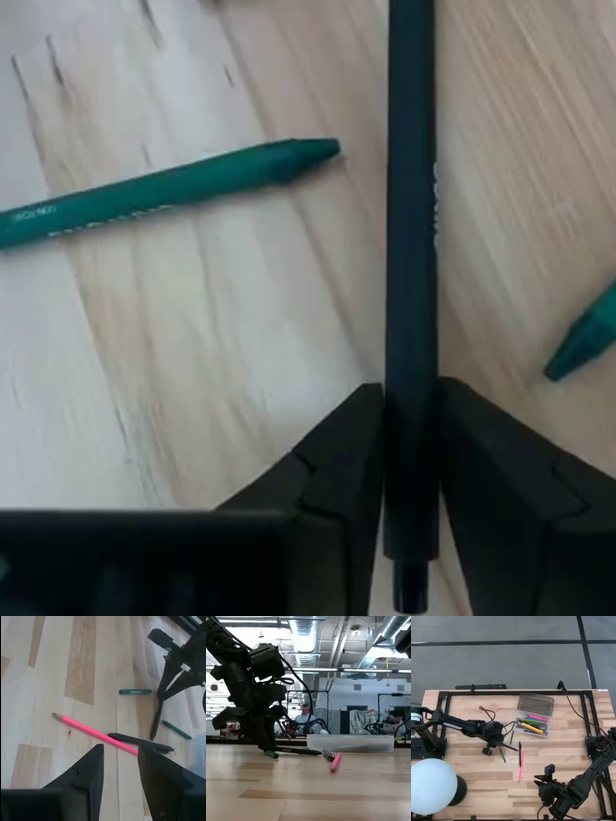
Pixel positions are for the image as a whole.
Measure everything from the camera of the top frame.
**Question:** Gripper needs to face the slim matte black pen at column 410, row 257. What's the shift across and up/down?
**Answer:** left by 0.3 centimeters, up by 3.3 centimeters

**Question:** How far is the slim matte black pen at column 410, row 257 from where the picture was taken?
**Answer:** 8.9 centimeters

